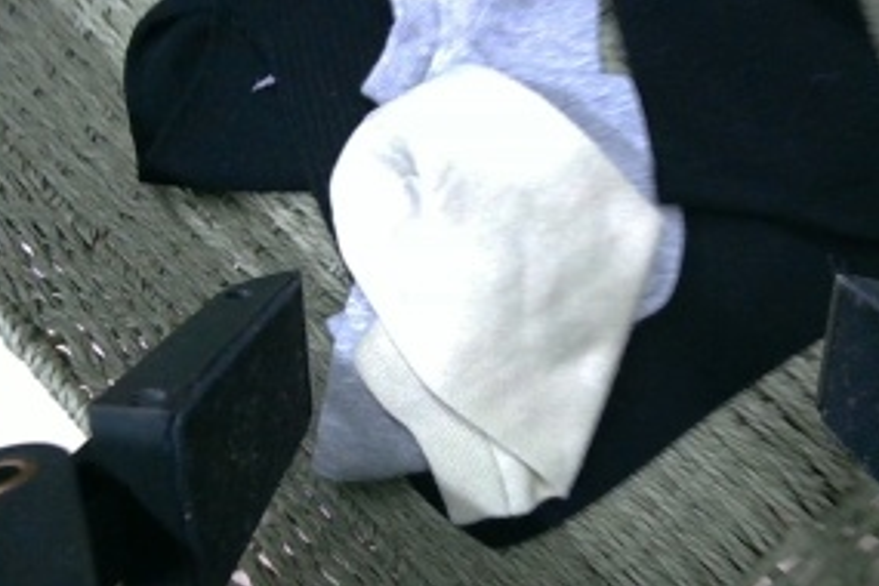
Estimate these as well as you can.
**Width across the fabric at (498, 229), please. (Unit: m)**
0.080

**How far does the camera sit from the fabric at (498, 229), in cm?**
17.1

